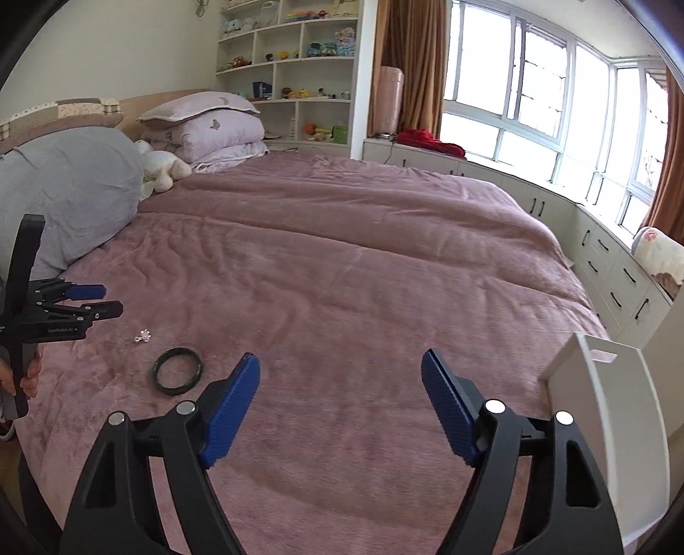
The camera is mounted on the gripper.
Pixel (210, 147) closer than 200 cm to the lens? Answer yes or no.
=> yes
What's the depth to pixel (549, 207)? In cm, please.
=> about 149.0 cm
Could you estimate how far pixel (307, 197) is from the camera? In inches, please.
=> about 28.9 in
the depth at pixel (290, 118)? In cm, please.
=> about 150.6 cm
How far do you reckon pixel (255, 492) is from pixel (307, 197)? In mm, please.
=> about 713 mm
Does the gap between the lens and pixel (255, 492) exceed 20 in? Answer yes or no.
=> no
